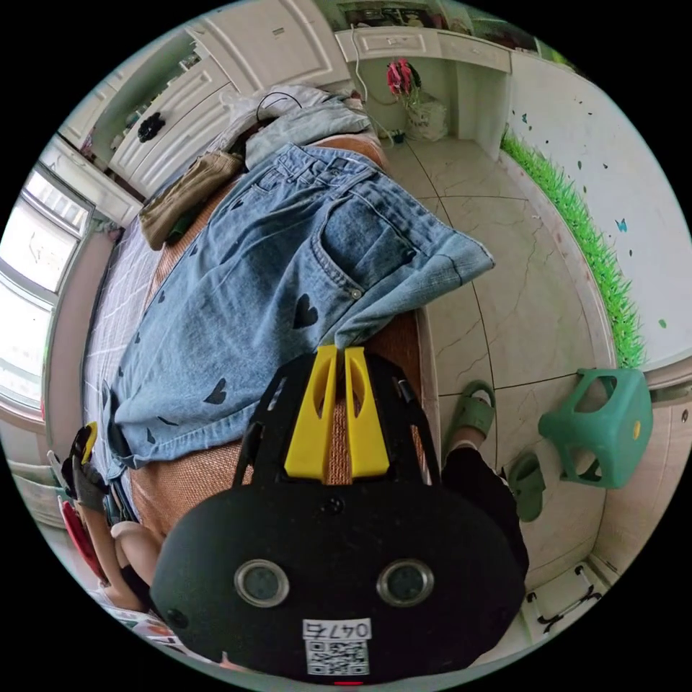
Query: I'm wondering how far the point at column 458, row 182 is from the point at column 231, row 352. (Unit: m) Tell me briefly.
Result: My estimate is 1.373 meters.
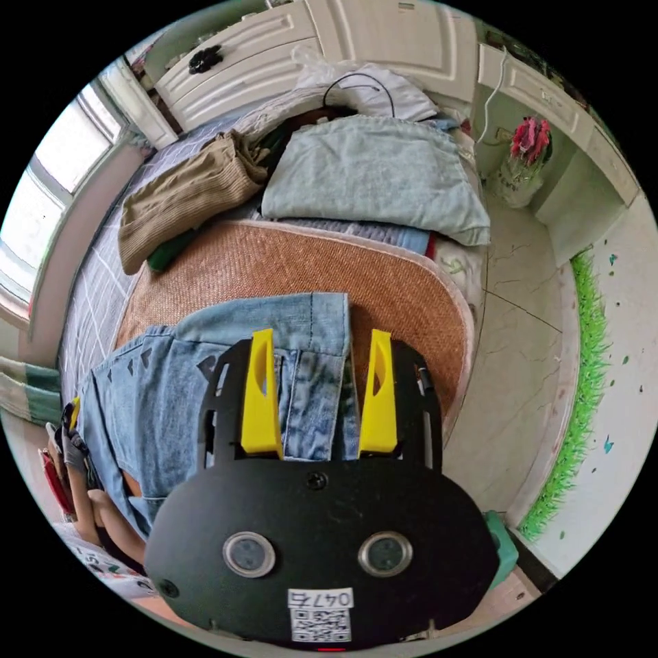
Query: I'm wondering how far the point at column 479, row 235 is from the point at column 230, row 279. (Unit: m) Tell me briefly.
Result: My estimate is 0.384 meters.
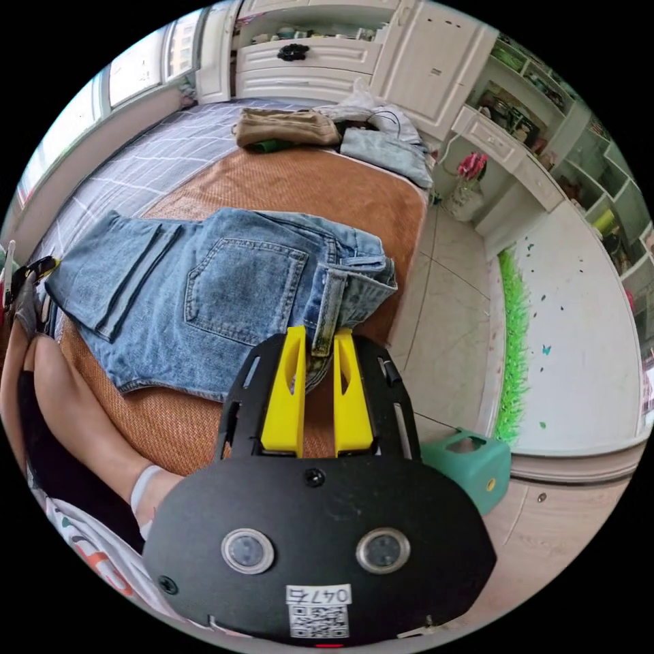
Query: I'm wondering how far the point at column 297, row 469 is from the point at column 240, row 355. (Unit: m) Tell me briefly.
Result: My estimate is 0.208 meters.
